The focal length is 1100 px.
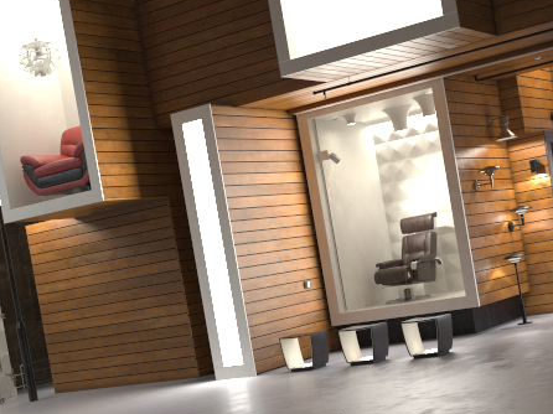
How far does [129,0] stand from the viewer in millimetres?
13479

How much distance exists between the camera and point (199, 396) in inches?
436

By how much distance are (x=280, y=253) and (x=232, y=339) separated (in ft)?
4.26

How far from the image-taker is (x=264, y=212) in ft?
42.5

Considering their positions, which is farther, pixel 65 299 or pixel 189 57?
pixel 65 299

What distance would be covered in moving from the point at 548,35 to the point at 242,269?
4.15 meters

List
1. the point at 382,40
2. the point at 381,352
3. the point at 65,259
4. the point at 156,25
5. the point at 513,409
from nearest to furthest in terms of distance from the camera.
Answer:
1. the point at 513,409
2. the point at 382,40
3. the point at 381,352
4. the point at 156,25
5. the point at 65,259

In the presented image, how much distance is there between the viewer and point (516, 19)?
10.9 m

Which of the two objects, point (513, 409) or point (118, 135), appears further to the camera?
point (118, 135)

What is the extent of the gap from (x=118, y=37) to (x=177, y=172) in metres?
1.75

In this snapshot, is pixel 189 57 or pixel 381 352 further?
pixel 189 57

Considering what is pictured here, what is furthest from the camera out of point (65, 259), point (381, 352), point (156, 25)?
point (65, 259)

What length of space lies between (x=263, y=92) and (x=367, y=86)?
1.25m

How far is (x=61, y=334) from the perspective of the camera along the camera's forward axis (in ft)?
47.6

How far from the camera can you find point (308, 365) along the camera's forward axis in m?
11.9

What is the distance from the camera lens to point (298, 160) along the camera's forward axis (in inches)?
543

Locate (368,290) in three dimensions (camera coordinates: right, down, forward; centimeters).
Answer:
(121, 110, 1435)

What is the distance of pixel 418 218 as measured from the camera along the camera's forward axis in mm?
14371

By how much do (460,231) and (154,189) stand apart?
12.0 feet

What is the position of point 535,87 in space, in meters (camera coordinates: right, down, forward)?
(3.42, -1.58, 14.61)

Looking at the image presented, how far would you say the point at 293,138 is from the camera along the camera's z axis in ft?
45.2

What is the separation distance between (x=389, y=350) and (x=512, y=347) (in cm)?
227

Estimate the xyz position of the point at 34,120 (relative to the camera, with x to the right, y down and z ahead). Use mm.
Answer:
(-2994, -1053, 13852)
